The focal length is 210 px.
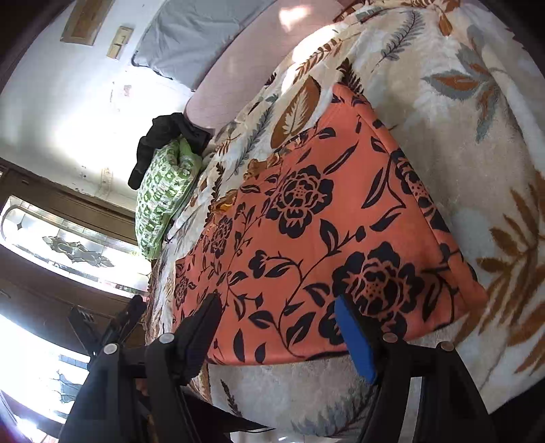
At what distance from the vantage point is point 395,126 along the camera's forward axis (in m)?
0.162

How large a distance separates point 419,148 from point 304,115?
0.765 feet

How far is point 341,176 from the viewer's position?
171 millimetres

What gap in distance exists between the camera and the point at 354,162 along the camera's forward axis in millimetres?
159

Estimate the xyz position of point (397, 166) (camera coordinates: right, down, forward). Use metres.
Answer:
(0.082, -0.050, 0.119)

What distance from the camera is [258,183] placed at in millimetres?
281

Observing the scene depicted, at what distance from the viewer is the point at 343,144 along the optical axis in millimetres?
177

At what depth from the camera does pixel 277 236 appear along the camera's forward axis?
0.206 m

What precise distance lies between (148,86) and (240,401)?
3.748 ft

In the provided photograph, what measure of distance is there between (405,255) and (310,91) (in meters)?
0.357

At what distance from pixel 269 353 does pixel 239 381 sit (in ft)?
0.375

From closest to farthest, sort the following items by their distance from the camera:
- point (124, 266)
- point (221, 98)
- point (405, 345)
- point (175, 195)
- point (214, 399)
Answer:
point (405, 345) → point (214, 399) → point (221, 98) → point (175, 195) → point (124, 266)

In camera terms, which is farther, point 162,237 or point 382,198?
point 162,237

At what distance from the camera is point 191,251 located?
1.426 ft

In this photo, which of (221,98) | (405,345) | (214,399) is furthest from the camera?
(221,98)

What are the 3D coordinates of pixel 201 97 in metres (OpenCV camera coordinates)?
(-0.254, -0.482, 0.557)

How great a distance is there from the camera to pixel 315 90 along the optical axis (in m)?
0.308

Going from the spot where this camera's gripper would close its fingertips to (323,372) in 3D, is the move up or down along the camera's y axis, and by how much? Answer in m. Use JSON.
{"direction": "down", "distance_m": 0.075}

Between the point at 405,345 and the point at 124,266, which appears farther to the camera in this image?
the point at 124,266

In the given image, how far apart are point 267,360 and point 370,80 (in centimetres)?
35.2

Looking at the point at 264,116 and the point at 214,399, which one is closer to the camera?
the point at 214,399

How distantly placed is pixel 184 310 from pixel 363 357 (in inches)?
14.58

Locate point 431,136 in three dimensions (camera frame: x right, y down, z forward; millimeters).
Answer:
(133, -89, 126)

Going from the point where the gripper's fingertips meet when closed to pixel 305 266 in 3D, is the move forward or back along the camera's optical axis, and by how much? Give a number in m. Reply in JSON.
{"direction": "forward", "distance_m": 0.040}

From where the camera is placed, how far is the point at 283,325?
0.159m

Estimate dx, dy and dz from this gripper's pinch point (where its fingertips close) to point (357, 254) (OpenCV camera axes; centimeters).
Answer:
(5.4, -2.7, 0.6)

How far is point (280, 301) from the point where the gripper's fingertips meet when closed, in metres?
0.046
